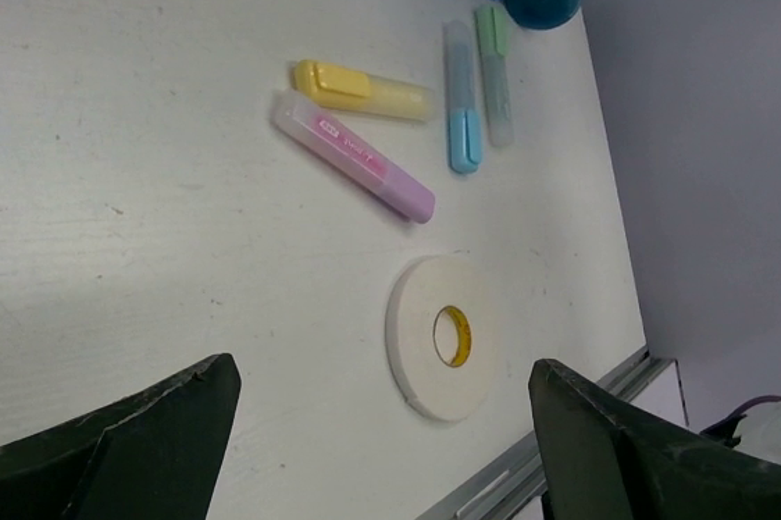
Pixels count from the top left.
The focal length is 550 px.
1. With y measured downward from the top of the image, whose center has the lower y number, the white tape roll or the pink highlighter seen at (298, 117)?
the pink highlighter
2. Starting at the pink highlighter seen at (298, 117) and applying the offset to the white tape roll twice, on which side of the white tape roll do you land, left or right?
right
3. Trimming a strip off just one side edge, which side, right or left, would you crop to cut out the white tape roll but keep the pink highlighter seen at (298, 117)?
right
